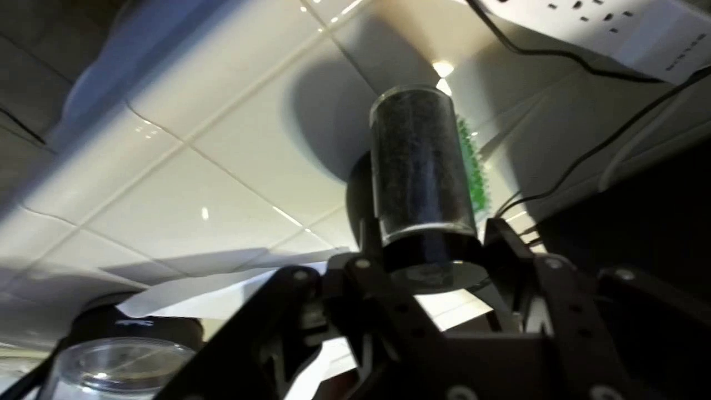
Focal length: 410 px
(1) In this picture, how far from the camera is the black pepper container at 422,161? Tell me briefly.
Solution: Roughly 17.7 centimeters.
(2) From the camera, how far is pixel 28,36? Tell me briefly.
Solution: I'd estimate 116.8 centimeters.
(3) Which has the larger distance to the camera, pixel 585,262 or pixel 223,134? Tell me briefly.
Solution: The more distant is pixel 585,262.
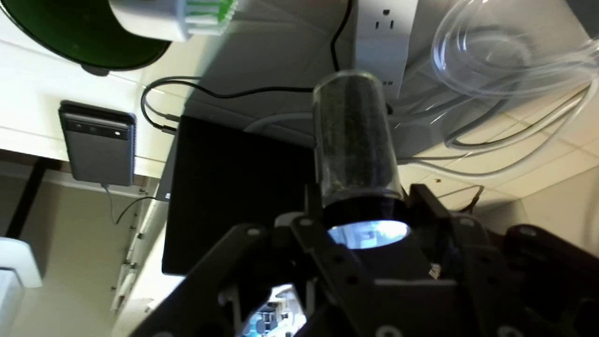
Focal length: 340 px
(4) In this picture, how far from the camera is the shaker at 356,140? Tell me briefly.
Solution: Roughly 17.5 centimeters.
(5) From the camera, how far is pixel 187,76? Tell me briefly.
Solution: I'd estimate 37.3 centimeters.
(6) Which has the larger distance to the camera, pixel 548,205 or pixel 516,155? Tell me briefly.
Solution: The more distant is pixel 548,205.
